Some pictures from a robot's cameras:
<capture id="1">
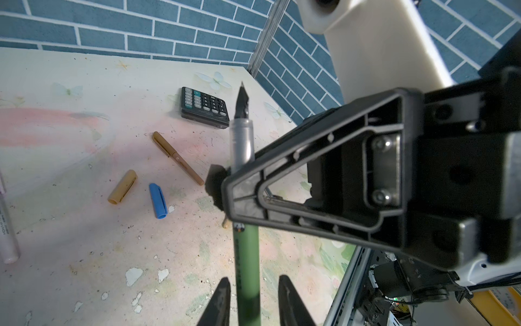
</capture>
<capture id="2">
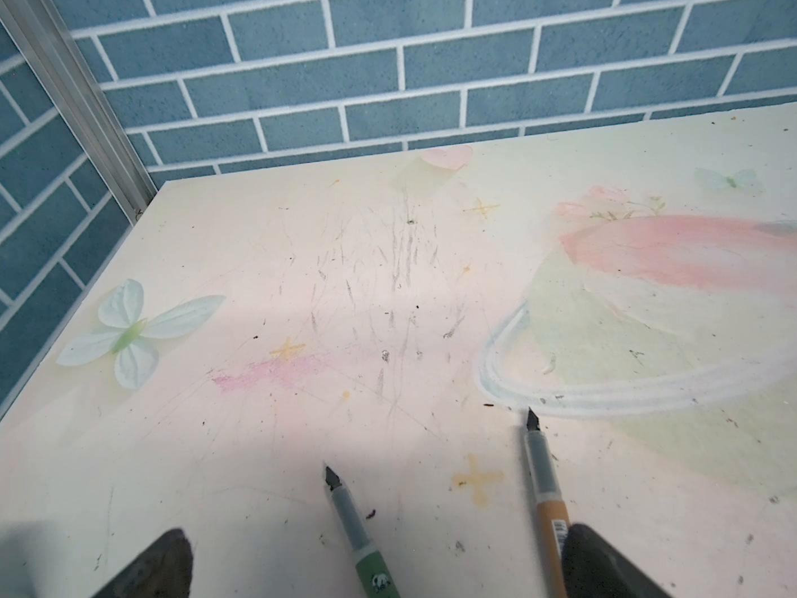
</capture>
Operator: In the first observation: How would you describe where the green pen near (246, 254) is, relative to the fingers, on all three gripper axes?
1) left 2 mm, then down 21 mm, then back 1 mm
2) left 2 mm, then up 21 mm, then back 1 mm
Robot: 2
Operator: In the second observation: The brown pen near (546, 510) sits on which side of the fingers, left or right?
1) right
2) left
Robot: 1
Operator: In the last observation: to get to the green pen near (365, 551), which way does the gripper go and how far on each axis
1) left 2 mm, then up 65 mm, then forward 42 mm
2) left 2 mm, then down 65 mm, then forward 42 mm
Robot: 2
